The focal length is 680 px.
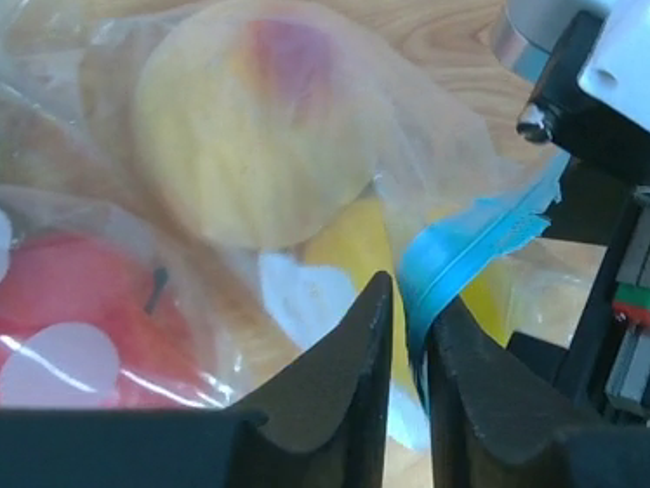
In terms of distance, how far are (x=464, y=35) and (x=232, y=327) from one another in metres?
0.154

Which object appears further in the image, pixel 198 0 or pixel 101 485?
pixel 198 0

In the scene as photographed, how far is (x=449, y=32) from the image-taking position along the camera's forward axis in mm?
279

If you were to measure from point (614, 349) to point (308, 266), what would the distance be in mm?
159

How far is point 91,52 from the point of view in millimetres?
252

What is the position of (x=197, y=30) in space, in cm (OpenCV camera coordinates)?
(-4.7, -7.9, 25.5)

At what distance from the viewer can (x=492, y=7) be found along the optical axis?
11.08 inches

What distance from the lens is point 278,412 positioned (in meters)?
0.081

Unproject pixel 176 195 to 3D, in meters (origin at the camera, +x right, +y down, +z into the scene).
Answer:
(-0.055, -0.018, 0.261)

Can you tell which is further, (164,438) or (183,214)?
(183,214)

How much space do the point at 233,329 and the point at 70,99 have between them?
4.05 inches

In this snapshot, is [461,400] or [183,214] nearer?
[461,400]

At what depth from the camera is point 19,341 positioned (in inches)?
6.75

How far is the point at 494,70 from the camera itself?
0.285 m

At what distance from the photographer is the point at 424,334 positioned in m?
0.119

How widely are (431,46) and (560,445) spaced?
265mm

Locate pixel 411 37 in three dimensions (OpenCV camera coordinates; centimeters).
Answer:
(3.6, -8.6, 27.5)

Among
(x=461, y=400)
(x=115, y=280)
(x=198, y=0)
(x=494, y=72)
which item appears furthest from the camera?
(x=494, y=72)

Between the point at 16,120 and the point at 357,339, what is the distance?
18.8cm

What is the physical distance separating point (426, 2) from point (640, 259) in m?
0.186

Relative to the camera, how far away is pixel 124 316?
19.3cm

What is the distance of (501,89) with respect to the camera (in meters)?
0.286

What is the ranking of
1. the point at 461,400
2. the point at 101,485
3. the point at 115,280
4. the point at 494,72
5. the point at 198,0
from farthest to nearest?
the point at 494,72 > the point at 198,0 > the point at 115,280 > the point at 461,400 > the point at 101,485
